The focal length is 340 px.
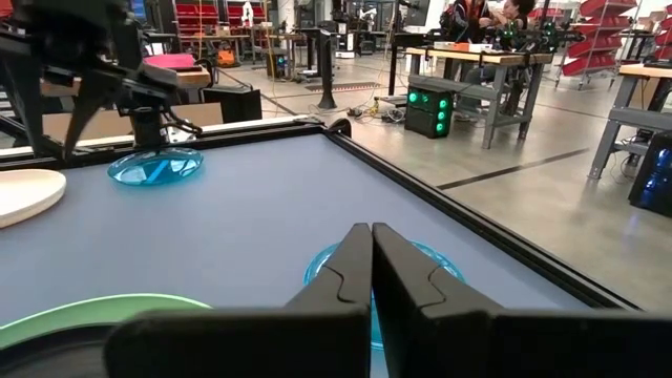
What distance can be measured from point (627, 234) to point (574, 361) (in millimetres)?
2791

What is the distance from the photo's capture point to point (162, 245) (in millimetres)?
421

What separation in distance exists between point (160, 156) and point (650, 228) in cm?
288.9

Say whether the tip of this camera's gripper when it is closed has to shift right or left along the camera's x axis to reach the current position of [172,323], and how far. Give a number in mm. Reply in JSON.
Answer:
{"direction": "left", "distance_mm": 27}

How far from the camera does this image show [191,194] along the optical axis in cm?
55.1

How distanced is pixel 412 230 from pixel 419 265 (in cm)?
39.0

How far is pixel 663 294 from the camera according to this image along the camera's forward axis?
1.630 meters

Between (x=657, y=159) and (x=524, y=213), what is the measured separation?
1.192m

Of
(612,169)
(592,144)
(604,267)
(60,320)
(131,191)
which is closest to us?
(60,320)

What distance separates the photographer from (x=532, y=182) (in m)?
2.855

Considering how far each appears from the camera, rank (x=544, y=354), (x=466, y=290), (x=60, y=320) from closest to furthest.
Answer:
(x=544, y=354), (x=466, y=290), (x=60, y=320)

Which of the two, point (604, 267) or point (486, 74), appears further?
point (486, 74)

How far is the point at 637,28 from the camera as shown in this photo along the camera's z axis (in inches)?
169.31

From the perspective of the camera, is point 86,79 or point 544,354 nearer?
point 544,354

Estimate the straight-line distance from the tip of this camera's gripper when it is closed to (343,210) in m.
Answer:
0.394

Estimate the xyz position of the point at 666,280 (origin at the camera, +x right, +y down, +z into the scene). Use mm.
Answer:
(1711, 478, 1724)

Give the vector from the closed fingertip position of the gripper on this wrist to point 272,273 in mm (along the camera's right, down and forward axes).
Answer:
(-80, 75, 262)

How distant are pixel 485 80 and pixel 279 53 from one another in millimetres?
2973

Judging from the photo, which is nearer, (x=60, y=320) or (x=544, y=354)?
(x=544, y=354)

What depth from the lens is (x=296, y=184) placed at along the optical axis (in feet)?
1.936

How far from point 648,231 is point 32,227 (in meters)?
2.986

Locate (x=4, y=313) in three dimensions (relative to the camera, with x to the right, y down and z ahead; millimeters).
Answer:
(-314, 118, 316)

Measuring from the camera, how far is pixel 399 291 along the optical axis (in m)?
0.072

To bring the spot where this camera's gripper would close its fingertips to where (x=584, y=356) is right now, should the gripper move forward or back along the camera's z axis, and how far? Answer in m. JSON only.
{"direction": "back", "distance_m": 0.074}

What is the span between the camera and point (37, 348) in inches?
10.29

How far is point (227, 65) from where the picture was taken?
16.432 feet

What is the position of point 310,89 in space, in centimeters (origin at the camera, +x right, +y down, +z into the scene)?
(-38.3, -147.9, 503.6)
